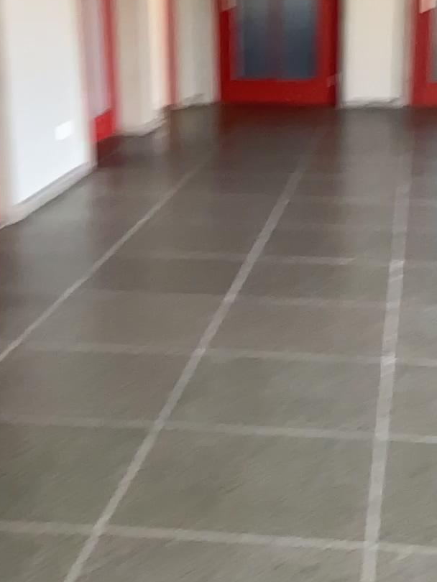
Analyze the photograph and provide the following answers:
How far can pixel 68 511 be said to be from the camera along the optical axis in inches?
120

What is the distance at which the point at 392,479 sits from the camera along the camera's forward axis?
10.5ft

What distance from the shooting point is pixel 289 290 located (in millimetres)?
4868

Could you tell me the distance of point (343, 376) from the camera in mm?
3965

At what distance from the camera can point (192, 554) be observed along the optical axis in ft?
9.23

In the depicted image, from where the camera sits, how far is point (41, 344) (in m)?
4.29

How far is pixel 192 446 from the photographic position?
3.43 meters

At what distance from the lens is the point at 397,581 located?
2.68 metres
